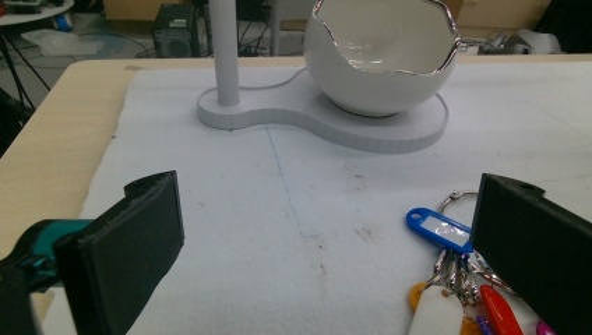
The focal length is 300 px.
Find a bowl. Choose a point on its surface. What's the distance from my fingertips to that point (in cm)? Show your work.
Where the fingertips would meet: at (321, 187), depth: about 11.4 cm
Bowl: at (381, 43), depth: about 31.5 cm
Forward = object depth - fingertip depth = 31.5 - 11.4 = 20.1 cm
Right of the fingertips: about 8.0 cm
Down from the fingertips: about -13.6 cm
Straight-line distance = sqrt(forward^2 + right^2 + down^2) = sqrt(20.1^2 + 8.0^2 + (-13.6)^2) = 25.6 cm
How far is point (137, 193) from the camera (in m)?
0.072
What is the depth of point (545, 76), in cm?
44.2
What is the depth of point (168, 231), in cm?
7.9
